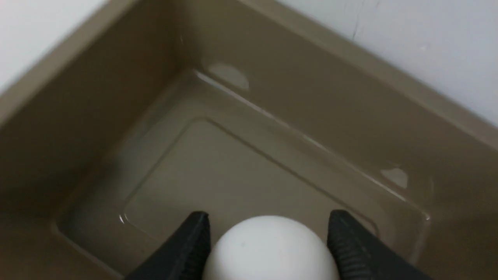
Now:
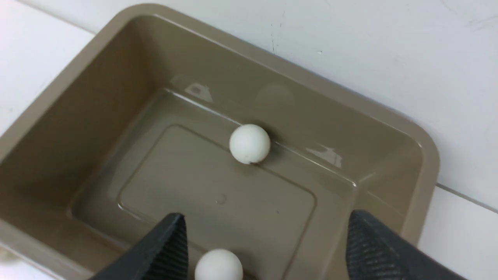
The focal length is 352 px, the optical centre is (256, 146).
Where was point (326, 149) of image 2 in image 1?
[392, 166]
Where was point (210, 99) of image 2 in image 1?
[247, 88]
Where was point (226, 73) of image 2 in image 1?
[280, 57]
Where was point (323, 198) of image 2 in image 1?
[385, 230]
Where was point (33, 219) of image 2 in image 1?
[2, 245]
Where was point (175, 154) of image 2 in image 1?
[199, 156]
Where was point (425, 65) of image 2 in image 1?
out of view
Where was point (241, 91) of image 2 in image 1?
[296, 82]
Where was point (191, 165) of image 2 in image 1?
[219, 172]
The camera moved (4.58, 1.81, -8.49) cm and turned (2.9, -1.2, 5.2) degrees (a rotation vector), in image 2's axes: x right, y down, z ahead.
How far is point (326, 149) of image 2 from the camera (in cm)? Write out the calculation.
Same point in image 1: (392, 166)
Lens distortion: small
Without the rotation = (392, 166) rotated by (-2.9, 1.2, -5.2) degrees = (403, 171)
Parallax in x = 403 - 326 = 77 px
Pixels from centre = 403 - 256 = 147 px
Depth = (focal length * move right - pixels from centre * move ahead) / parallax = (352 * 4.58 - 147 * (-8.49)) / 77 = (1612.16 - (-1248.03)) / 77 = 2860.19 / 77 = 37.1 cm
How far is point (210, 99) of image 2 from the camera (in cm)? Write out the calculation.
Same point in image 1: (247, 88)
Lens distortion: small
Without the rotation = (247, 88) rotated by (-2.9, 1.2, -5.2) degrees = (250, 107)
Parallax in x = 250 - 210 = 40 px
Pixels from centre = 250 - 256 = -6 px
Depth = (focal length * move right - pixels from centre * move ahead) / parallax = (352 * 4.58 - (-6) * (-8.49)) / 40 = (1612.16 - 50.94) / 40 = 1561.22 / 40 = 39.0 cm
